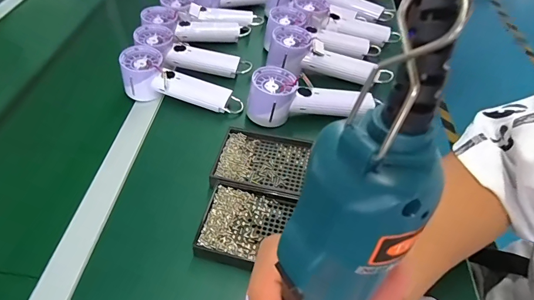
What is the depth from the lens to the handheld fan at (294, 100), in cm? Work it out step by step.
Opposite edges: (251, 77), (373, 108)
Actual size across the view ≈ 17.8 cm
Apparent size = √((373 - 251)² + (108 - 77)²) = 126 px
Focal length ≈ 340 px
Distance from the camera = focal length · actual size / apparent size = 340 · 17.8 / 126 = 48.0 cm
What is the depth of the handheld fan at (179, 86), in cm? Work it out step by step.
Opposite edges: (122, 83), (240, 99)
Actual size across the view ≈ 18.5 cm
Apparent size = √((240 - 122)² + (99 - 83)²) = 119 px
Distance from the camera = focal length · actual size / apparent size = 340 · 18.5 / 119 = 52.9 cm
